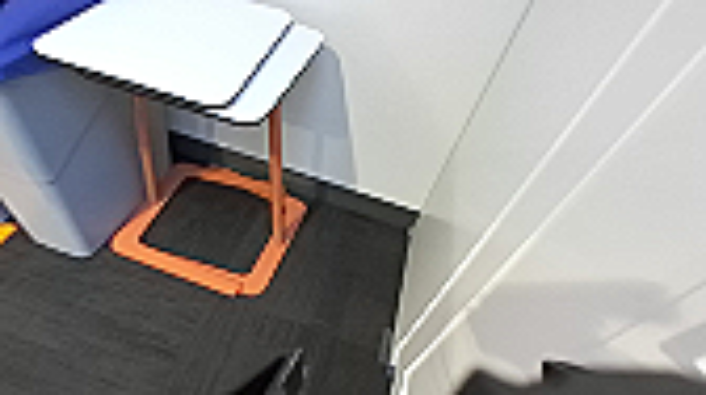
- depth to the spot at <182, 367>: 94.7 centimeters
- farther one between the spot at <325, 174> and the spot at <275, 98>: the spot at <325, 174>
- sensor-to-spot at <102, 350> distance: 92.9 centimeters
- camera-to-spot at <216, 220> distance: 125.1 centimeters
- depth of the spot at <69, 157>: 86.1 centimeters
